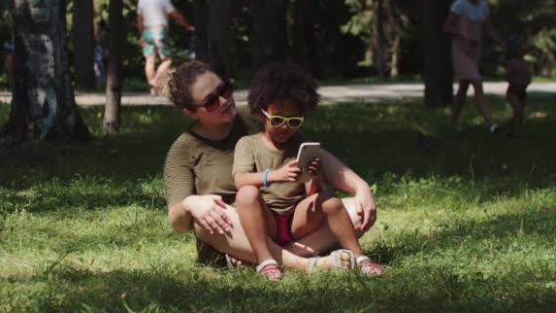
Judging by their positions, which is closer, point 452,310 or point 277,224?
point 452,310

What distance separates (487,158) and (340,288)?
19.0ft

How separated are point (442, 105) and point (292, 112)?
11.6 m

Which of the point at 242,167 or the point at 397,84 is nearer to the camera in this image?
the point at 242,167

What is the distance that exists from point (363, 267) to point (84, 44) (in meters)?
19.3

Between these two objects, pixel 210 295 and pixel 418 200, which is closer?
pixel 210 295

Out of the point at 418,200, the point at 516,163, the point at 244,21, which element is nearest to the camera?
the point at 418,200

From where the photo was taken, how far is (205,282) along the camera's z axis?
199 inches

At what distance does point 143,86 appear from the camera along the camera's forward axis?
23.5 meters

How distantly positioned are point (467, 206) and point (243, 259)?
2885 millimetres

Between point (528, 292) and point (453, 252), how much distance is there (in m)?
1.10

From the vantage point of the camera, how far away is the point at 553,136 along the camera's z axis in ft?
41.3

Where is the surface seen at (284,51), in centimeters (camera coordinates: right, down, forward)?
(9, -146, 1509)

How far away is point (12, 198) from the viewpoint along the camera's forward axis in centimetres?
792

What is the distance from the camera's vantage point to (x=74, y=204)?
7804 mm

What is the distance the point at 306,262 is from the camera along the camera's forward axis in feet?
18.0

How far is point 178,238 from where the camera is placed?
672 centimetres

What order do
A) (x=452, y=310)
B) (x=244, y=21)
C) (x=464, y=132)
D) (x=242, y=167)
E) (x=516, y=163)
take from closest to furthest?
1. (x=452, y=310)
2. (x=242, y=167)
3. (x=516, y=163)
4. (x=464, y=132)
5. (x=244, y=21)

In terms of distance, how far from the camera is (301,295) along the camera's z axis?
4.74 metres

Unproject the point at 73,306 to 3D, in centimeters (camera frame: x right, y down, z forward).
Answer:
(-82, 60, 435)

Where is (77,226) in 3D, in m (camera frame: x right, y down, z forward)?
(-1.29, 0.45, 7.04)

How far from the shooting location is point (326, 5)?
44.3m

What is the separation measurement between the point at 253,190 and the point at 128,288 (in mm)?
893
